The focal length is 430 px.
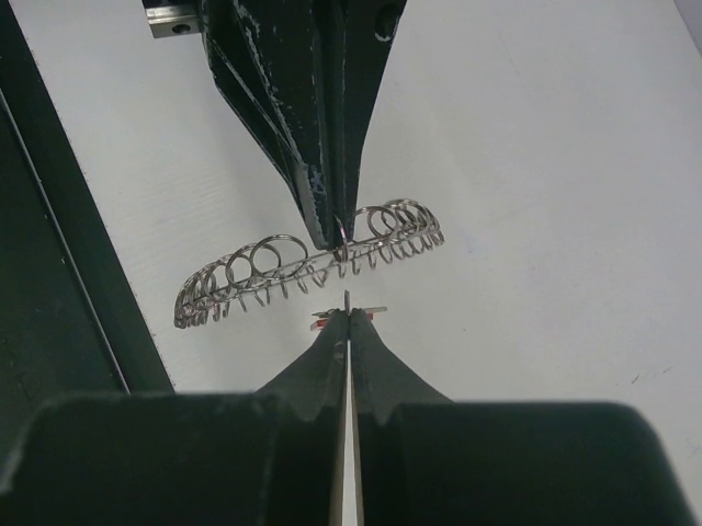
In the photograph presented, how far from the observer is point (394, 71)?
1.433 feet

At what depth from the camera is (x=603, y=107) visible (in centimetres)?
48.8

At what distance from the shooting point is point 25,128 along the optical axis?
0.357 metres

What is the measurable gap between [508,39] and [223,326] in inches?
16.91

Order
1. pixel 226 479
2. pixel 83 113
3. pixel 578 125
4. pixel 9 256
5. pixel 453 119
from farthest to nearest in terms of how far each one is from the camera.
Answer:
pixel 578 125 → pixel 453 119 → pixel 83 113 → pixel 9 256 → pixel 226 479

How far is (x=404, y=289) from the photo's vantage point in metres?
0.407

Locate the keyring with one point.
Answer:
(263, 261)

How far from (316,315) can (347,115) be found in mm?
267

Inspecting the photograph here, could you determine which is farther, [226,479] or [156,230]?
[156,230]

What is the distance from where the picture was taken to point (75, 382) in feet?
1.102

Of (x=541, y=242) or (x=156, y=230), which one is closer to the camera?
(x=156, y=230)

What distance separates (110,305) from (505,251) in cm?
36.9

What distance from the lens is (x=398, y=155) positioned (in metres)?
0.425

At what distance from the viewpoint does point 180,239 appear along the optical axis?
370mm

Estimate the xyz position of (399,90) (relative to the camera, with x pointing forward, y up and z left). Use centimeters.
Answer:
(43.5, 18.2, -4.9)

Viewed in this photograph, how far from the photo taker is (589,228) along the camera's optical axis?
0.461 metres

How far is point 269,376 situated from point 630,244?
1.346ft

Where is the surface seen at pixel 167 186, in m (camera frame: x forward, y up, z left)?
(0.373, 0.072, 0.162)
